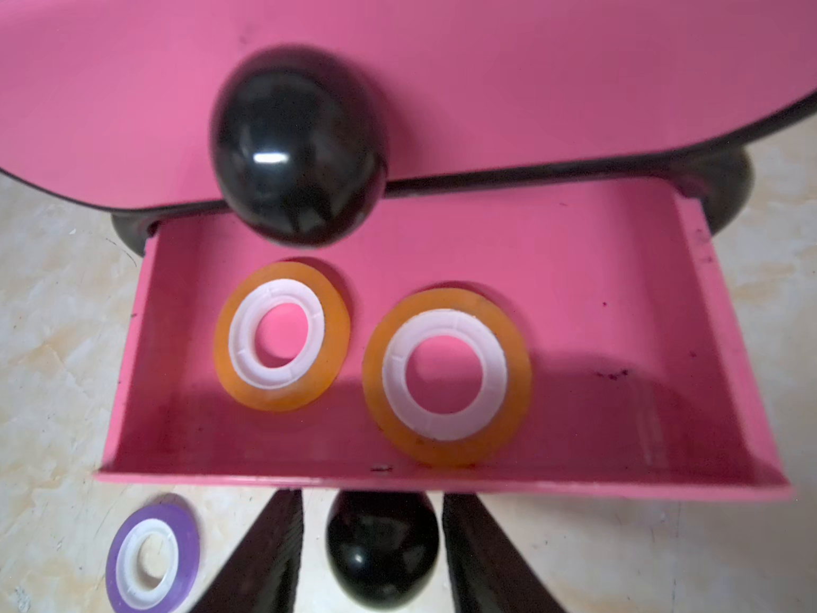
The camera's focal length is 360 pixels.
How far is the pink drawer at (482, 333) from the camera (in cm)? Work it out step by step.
Real size: about 18.1 cm
Opposite edges: (131, 323), (742, 341)
Apparent size = sqrt((742 - 131)^2 + (341 - 323)^2) = 611 px
Depth = focal length * real size / apparent size = 360 * 18.1 / 611 = 10.7 cm
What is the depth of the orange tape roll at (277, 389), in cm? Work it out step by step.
Real size: about 5.1 cm
Opposite edges: (217, 324), (347, 349)
Apparent size = sqrt((347 - 217)^2 + (349 - 324)^2) = 132 px
Depth = focal length * real size / apparent size = 360 * 5.1 / 132 = 13.9 cm
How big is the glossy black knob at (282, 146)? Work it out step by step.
Real size: about 3.0 cm
Opposite edges: (211, 146), (385, 146)
Apparent size = 385 - 211 = 174 px
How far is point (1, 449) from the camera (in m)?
0.257
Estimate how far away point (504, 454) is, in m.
0.113
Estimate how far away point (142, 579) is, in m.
0.203
